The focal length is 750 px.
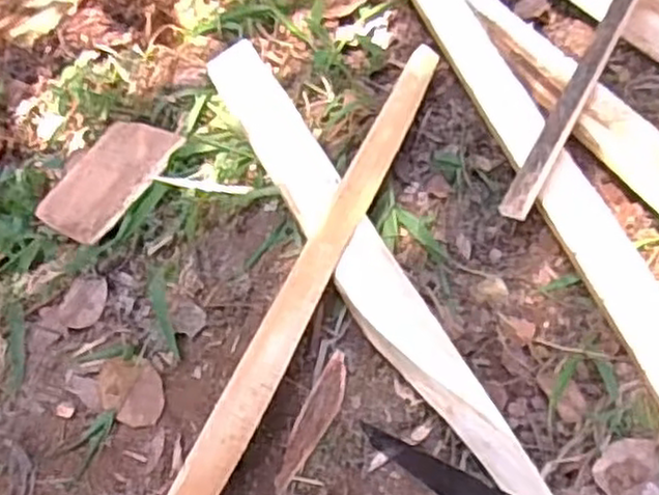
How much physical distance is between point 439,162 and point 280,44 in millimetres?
303

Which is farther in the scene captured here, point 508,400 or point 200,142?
point 200,142

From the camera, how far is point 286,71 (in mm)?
993

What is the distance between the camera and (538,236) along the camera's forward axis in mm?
820

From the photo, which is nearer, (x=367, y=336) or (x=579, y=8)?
(x=367, y=336)

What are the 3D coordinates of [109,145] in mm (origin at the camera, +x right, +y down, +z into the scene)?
(-303, -138, 1063)

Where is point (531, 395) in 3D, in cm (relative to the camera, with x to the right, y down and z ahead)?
(20.2, 14.9, 74.2)

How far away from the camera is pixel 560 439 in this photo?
71.6 cm

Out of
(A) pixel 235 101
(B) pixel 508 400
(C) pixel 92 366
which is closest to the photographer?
(B) pixel 508 400

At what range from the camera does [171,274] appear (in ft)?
2.875

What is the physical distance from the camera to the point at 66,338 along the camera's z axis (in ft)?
2.767

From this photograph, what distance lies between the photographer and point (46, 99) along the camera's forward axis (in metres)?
1.468

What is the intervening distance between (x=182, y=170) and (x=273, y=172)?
0.135m

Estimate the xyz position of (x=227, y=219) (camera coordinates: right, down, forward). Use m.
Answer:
(-0.120, -0.032, 0.899)

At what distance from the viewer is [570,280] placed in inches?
31.07

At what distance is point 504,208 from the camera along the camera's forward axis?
782mm

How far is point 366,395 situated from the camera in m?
0.763

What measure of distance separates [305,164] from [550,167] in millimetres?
269

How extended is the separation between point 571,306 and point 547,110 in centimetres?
22.4

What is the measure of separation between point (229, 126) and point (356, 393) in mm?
398

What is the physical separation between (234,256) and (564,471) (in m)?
0.425

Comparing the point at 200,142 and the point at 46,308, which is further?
the point at 200,142

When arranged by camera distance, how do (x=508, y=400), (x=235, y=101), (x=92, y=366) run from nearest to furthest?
(x=508, y=400) < (x=92, y=366) < (x=235, y=101)
